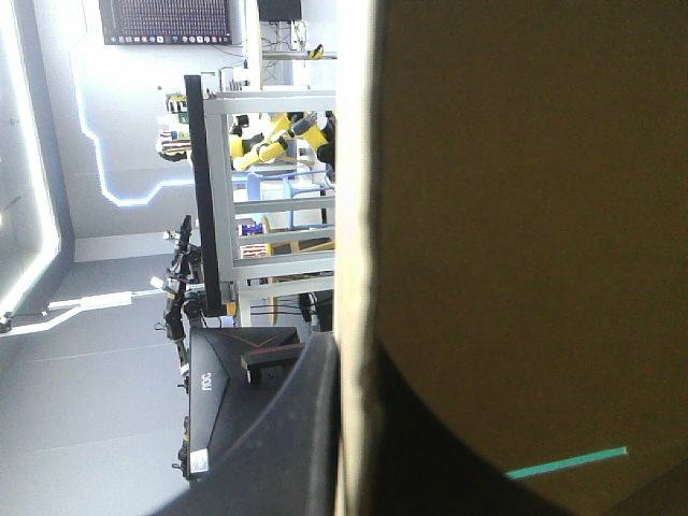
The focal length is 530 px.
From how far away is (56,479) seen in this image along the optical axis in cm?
313.1

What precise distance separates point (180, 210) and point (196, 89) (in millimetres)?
3980

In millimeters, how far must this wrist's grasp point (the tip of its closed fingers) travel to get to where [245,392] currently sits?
1698

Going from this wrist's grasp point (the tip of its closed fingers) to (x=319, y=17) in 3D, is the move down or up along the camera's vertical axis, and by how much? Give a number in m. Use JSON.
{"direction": "up", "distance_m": 1.580}

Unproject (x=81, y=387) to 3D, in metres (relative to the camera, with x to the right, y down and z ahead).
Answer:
(-1.819, 1.101, 3.782)

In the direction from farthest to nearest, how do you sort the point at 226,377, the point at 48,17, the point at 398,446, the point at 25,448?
the point at 48,17
the point at 25,448
the point at 226,377
the point at 398,446

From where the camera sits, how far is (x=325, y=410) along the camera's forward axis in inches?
3.31

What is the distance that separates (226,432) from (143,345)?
9.433ft

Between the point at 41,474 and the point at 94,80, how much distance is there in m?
3.298

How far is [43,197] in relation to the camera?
4.800m

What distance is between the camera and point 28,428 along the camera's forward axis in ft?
11.341

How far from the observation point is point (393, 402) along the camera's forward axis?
85 mm

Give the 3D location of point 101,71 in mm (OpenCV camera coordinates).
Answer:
(-2141, -1443, 4830)

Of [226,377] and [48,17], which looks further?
[48,17]

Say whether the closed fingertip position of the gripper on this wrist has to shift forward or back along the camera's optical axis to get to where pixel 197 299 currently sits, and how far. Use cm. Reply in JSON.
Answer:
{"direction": "forward", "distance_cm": 208.6}

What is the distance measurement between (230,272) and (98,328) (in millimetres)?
2906

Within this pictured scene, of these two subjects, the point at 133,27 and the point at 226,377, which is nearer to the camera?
the point at 226,377

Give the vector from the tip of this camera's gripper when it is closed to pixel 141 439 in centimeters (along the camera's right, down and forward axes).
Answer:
(-125.7, 128.6, 328.0)

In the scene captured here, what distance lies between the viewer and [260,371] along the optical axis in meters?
1.716

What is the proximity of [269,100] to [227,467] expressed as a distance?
180.1cm

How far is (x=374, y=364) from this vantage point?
0.098 meters

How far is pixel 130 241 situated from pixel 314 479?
18.620ft

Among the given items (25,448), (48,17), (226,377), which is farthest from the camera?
(48,17)

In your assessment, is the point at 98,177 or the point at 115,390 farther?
the point at 98,177

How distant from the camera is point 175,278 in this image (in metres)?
2.262

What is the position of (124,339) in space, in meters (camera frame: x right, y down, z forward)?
(-1.707, 0.855, 4.244)

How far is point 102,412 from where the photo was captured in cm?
358.9
